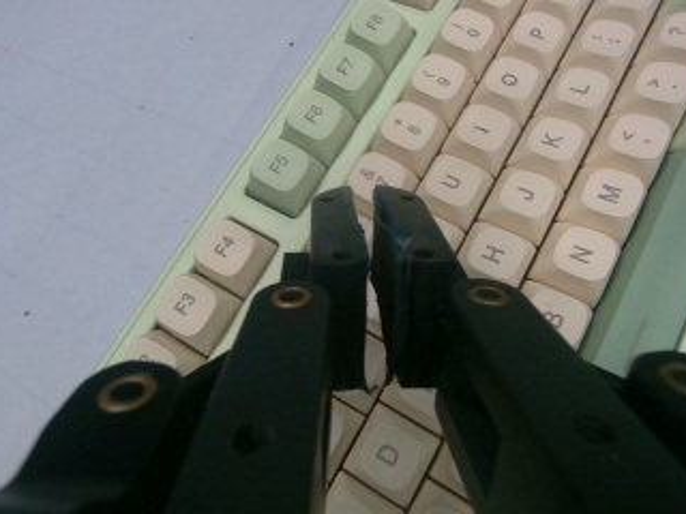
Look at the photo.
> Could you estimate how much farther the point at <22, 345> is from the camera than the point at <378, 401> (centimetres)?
5.9 centimetres
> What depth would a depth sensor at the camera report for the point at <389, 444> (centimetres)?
10.9 centimetres
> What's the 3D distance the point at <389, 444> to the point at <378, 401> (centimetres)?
1.1 centimetres
